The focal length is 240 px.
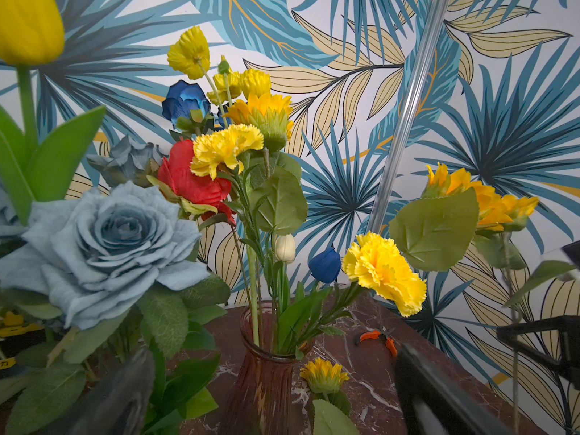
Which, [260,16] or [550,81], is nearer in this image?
[260,16]

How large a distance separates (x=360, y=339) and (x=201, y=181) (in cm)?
59.8

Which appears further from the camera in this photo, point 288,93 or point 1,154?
point 288,93

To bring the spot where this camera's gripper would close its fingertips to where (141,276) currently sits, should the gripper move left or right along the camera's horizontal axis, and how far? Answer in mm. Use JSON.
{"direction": "left", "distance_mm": 80}

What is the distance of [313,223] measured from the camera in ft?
2.60

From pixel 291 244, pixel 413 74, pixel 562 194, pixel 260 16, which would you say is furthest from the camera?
pixel 413 74

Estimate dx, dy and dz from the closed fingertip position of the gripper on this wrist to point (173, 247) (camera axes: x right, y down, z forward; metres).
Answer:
(-0.069, -0.032, 0.056)

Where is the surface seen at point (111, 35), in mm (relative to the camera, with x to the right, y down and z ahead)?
(-310, -296, 400)

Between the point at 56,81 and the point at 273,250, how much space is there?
0.45m

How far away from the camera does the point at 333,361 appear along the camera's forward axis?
572 millimetres

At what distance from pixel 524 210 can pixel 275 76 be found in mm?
528

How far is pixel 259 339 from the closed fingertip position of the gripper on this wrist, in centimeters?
25.2

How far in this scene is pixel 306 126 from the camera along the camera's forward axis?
67.3 centimetres

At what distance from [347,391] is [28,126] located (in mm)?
599

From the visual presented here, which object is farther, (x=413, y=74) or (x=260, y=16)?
(x=413, y=74)

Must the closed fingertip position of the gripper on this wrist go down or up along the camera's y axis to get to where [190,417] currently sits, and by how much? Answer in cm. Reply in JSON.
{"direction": "down", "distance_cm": 11.2}

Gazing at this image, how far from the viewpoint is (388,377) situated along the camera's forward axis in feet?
1.87

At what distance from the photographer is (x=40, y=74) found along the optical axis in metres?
0.36

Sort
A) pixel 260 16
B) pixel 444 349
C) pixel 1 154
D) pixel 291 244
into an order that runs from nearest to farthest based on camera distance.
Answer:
pixel 1 154, pixel 291 244, pixel 260 16, pixel 444 349

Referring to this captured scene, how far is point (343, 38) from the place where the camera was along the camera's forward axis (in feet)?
2.13

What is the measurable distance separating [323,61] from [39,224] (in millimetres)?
686

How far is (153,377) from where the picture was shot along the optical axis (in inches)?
3.62

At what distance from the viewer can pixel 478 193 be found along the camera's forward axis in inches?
9.39

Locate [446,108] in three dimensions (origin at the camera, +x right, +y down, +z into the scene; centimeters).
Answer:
(45.9, -30.1, 75.1)

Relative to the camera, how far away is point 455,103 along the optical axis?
0.73 metres

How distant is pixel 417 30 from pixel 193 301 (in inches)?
37.72

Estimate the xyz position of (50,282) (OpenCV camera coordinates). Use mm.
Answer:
(-121, 31, 114)
